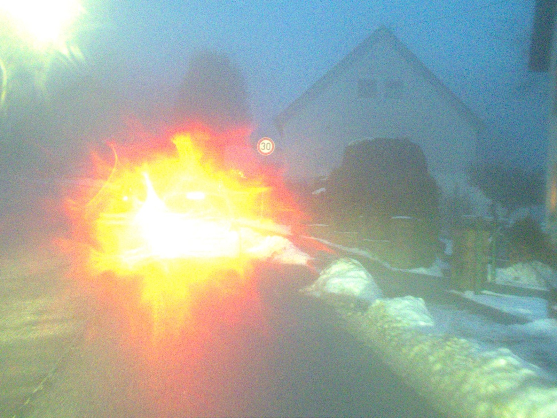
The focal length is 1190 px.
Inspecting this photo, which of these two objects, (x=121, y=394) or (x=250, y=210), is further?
(x=250, y=210)

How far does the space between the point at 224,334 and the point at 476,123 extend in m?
44.6

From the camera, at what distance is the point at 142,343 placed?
11.3 meters

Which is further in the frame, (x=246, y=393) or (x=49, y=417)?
(x=246, y=393)

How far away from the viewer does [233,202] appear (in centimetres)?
2009

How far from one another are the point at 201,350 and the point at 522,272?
8.05 metres

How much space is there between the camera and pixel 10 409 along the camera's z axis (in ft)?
26.6

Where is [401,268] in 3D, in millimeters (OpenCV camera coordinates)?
(2330, 1116, 22708)

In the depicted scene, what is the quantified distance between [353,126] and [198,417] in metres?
48.7

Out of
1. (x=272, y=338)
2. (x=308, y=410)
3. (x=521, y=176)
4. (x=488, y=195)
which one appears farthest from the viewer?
(x=488, y=195)

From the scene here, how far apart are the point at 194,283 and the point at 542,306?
19.2ft

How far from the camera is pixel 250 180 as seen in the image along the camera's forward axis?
39605 mm

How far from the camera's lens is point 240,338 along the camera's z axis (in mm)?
12364

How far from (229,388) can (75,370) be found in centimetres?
146

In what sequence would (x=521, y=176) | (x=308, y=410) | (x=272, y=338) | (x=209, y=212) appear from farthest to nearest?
(x=521, y=176), (x=209, y=212), (x=272, y=338), (x=308, y=410)

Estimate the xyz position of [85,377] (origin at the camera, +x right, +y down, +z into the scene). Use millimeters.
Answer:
(-1549, 1340, 9567)

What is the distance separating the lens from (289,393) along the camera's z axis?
9061 millimetres

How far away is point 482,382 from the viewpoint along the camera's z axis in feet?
27.3

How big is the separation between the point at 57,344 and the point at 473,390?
4650mm

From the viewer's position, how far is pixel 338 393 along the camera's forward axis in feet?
29.9

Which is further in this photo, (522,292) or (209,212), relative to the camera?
(209,212)

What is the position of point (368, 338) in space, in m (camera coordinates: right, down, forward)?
(0.94, 1.33, 12.36)

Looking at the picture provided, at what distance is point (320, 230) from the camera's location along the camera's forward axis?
106 ft
